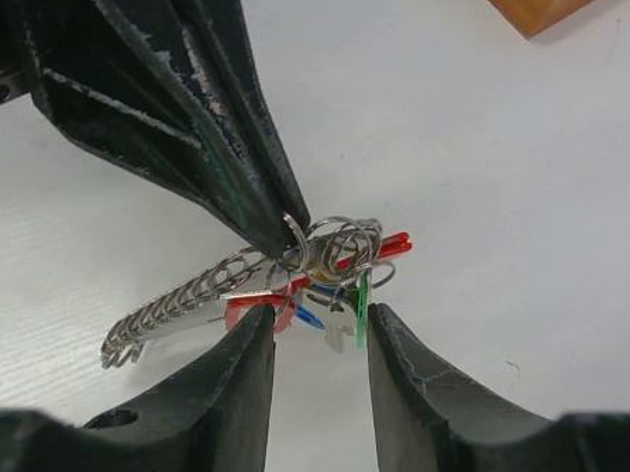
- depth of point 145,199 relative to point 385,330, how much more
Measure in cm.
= 20.4
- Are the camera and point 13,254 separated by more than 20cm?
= Yep.
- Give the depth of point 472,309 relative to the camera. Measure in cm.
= 33.0
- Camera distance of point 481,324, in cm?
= 32.7
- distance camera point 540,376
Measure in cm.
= 32.1
